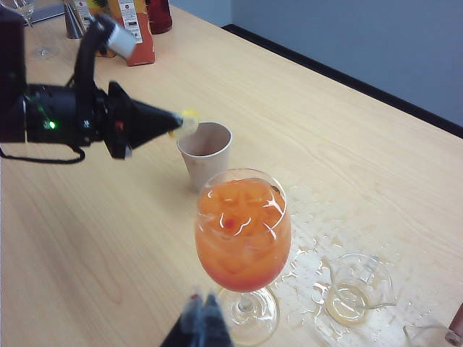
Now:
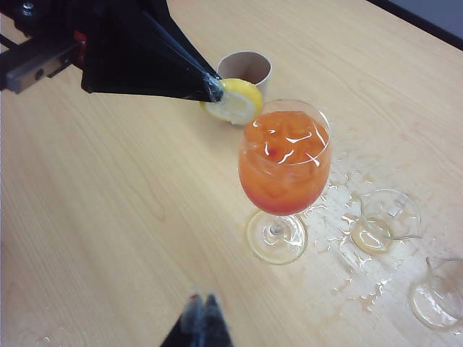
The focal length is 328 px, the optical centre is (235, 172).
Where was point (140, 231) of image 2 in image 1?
[93, 318]
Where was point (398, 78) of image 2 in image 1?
[355, 142]
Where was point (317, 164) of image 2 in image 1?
[275, 235]
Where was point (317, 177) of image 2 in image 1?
[277, 247]
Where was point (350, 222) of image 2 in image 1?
[323, 290]
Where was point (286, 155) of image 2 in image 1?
[242, 226]
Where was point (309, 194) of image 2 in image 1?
[272, 266]
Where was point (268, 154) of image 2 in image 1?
[222, 226]
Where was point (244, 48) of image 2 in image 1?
[205, 119]
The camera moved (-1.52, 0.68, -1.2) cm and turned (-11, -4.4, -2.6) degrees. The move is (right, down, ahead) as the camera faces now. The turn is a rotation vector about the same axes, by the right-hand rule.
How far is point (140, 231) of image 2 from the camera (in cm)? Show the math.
Same point in image 1: (93, 318)
Lens distortion: small
Corrected for the turn = (93, 318) rotated by (11, 4.4, 2.6) degrees = (125, 239)
Parallax in x = 125 - 140 = -15 px
Pixels from centre = 125 - 235 = -110 px
Depth = (focal length * move right - pixels from centre * move ahead) / parallax = (328 * (-1.52) - (-110) * (-1.2)) / (-15) = (-498.56 - 132) / (-15) = -630.56 / (-15) = 42.0 cm
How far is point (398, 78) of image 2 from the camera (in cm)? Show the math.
Same point in image 1: (355, 142)
Lens distortion: small
Corrected for the turn = (355, 142) rotated by (11, 4.4, 2.6) degrees = (392, 81)
Parallax in x = 392 - 398 = -6 px, too small to triangulate
Estimated depth ≈ 54.5 cm
